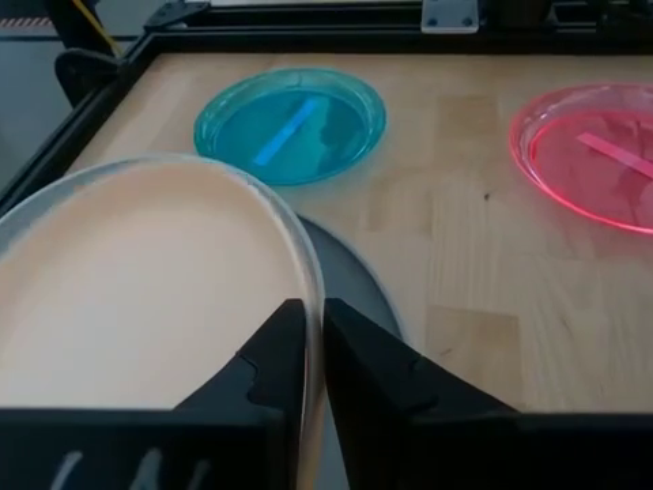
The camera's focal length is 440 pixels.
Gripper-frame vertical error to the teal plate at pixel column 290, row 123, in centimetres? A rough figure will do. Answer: Move 3 centimetres up.
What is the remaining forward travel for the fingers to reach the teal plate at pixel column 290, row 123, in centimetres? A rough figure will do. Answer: That'd be 29 centimetres.
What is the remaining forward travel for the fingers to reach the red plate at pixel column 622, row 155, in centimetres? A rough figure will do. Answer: That'd be 21 centimetres.
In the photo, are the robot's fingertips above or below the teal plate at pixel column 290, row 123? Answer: In the photo, the robot's fingertips are below the teal plate at pixel column 290, row 123.
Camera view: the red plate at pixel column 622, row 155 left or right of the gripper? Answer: Should be right.
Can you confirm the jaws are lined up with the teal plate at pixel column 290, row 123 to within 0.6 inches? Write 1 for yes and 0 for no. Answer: 0
